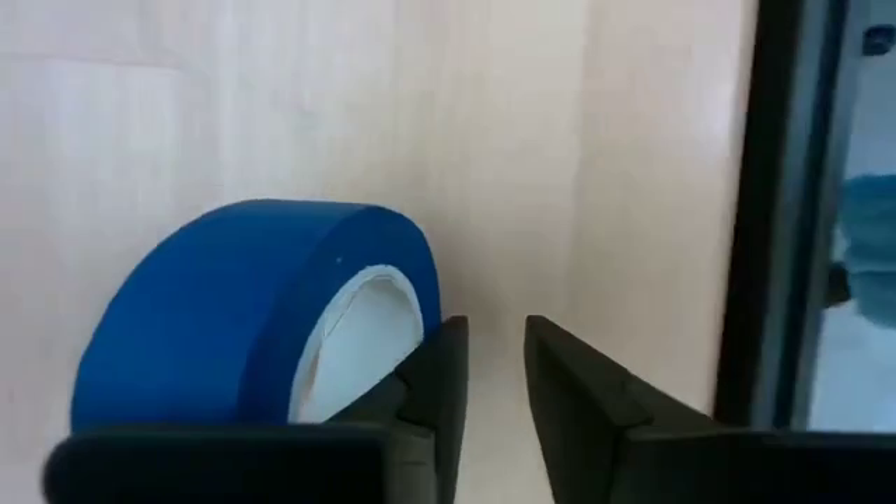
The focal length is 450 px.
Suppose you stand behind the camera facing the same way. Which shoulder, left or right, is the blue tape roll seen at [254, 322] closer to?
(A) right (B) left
(B)
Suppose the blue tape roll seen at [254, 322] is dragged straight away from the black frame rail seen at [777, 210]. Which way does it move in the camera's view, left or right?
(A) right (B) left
(B)
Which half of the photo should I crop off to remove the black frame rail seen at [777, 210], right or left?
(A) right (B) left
(A)
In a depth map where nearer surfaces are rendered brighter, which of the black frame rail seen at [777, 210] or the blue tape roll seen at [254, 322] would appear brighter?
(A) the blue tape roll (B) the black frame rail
(A)
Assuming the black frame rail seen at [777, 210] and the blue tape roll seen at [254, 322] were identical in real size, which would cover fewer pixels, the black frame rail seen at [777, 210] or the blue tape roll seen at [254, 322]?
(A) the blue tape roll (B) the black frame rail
(B)
